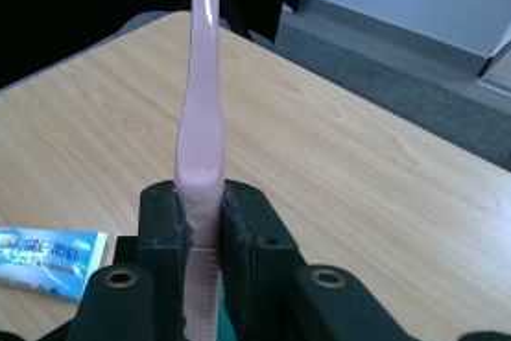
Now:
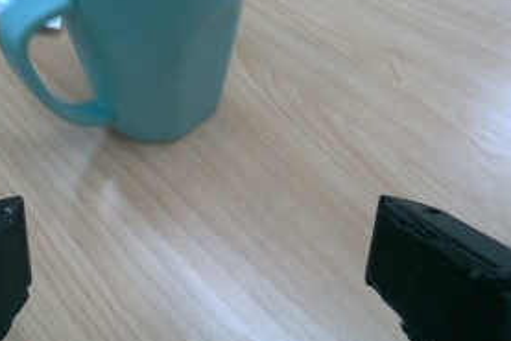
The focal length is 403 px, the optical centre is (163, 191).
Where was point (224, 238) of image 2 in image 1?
out of view
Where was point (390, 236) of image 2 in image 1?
on the gripper
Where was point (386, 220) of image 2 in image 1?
on the gripper
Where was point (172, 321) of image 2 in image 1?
out of view
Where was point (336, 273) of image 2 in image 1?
out of view
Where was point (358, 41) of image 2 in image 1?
hidden
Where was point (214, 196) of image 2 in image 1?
out of view
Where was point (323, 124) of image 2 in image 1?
out of view
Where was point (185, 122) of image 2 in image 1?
out of view
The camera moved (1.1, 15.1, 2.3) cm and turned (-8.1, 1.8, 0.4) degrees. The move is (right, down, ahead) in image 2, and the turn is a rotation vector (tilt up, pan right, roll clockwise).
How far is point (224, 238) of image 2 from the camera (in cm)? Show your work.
In image 1: out of view, so can't triangulate
Depth ~ 19.4 cm
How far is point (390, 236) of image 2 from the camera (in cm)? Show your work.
In image 1: it moves with the camera, so can't triangulate
Depth ~ 8.1 cm
